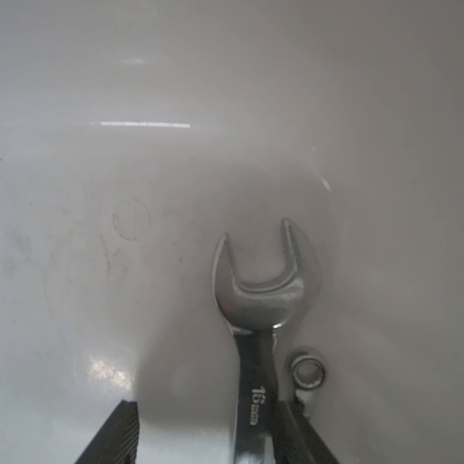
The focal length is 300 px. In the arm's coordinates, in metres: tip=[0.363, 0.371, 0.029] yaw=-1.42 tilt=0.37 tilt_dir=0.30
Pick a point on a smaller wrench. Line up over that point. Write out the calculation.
Smaller wrench: at (308, 374)
Going straight down, the gripper lands at: (211, 395)
Gap right in the picture ≈ 0.034 m
Gap up in the picture ≈ 0.008 m
Picture right, in the arm's axes = (cos(yaw), sin(yaw)) = (cos(-1.42), sin(-1.42)) = (0.150, -0.989)
Picture up, in the arm's axes = (-sin(yaw), cos(yaw)) = (0.989, 0.150)
Move = gap right × picture right + gap up × picture up = 0.034 × (0.150, -0.989) + 0.008 × (0.989, 0.150) = (0.013, -0.032) m
New position = tip + move = (0.363, 0.371) + (0.013, -0.032) = (0.376, 0.339) m
Length of the move = √(0.013² + (-0.032)²) = 0.035 m
Lined up to begin with (within 0.02 m)? 0.035 ≥ 0.02, so no
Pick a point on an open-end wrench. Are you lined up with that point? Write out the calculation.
Open-end wrench: at (255, 368)
Going straight down, the gripper lands at: (211, 395)
Gap right in the picture ≈ 0.014 m
Gap up in the picture ≈ 0.013 m
Picture right, in the arm's axes = (cos(yaw), sin(yaw)) = (cos(-1.42), sin(-1.42)) = (0.150, -0.989)
Picture up, in the arm's axes = (-sin(yaw), cos(yaw)) = (0.989, 0.150)
Move = gap right × picture right + gap up × picture up = 0.014 × (0.150, -0.989) + 0.013 × (0.989, 0.150) = (0.015, -0.012) m
New position = tip + move = (0.363, 0.371) + (0.015, -0.012) = (0.378, 0.359) m
Length of the move = √(0.015² + (-0.012)²) = 0.019 m
Lined up (within 0.02 m)? 0.019 < 0.02, so yes
